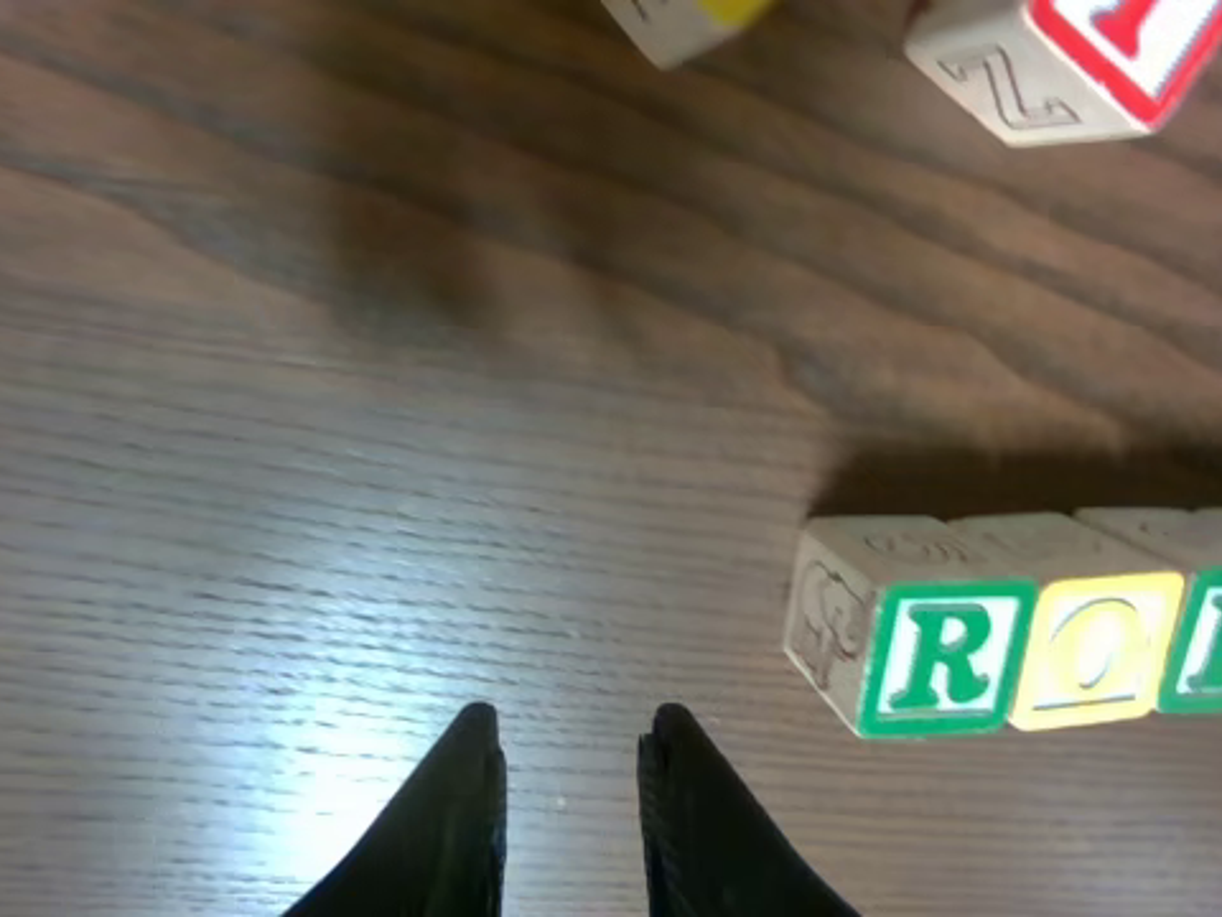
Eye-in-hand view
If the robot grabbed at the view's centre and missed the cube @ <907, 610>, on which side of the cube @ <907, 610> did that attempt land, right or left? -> left
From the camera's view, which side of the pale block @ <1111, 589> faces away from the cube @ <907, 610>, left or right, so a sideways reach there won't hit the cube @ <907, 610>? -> right
